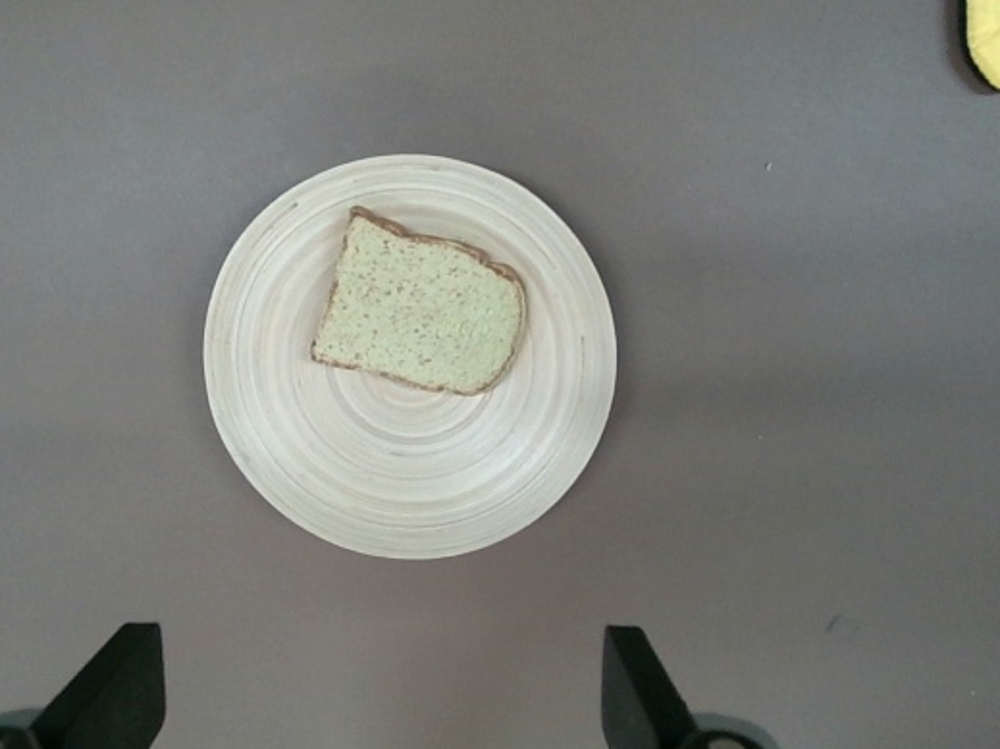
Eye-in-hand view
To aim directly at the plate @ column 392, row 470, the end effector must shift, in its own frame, down.
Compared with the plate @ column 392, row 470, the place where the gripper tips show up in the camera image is lower.
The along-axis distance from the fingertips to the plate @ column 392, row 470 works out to 0.419 m.
